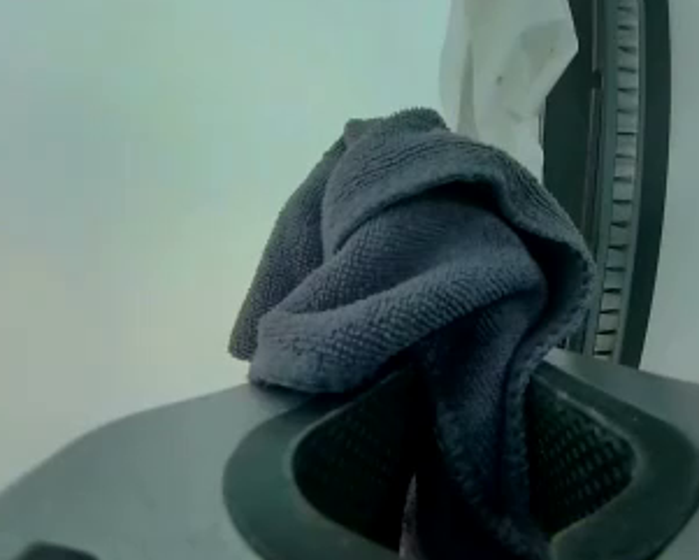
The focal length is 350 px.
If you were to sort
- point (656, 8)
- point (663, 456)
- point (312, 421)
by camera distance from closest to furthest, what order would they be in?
point (663, 456)
point (312, 421)
point (656, 8)

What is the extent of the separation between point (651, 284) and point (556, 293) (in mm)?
189

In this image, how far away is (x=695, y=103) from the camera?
15.0cm

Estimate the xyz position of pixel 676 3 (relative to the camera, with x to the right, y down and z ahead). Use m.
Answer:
(0.243, -0.202, 0.132)

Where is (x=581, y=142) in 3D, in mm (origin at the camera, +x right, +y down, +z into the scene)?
(145, -82, 175)

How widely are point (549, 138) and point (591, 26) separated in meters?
0.087

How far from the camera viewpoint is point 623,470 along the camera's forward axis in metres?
0.051

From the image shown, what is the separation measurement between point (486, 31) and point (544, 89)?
0.161 ft

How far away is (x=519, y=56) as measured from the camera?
149 mm

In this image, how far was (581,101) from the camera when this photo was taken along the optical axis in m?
0.169

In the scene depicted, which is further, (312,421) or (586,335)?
(586,335)

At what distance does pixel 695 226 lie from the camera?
175mm

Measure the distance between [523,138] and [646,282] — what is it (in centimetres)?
14.1

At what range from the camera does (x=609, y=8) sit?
0.451 feet

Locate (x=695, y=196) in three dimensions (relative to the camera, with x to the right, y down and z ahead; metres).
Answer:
(0.247, -0.045, 0.170)

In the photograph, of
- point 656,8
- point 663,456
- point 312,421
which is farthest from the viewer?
point 656,8

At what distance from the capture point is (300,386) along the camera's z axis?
0.263 feet

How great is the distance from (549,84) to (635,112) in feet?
0.225

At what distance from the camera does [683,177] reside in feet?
0.562

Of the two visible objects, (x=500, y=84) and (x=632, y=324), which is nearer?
(x=500, y=84)

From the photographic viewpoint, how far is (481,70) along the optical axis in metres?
0.161

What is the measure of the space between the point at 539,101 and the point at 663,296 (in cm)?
18.0
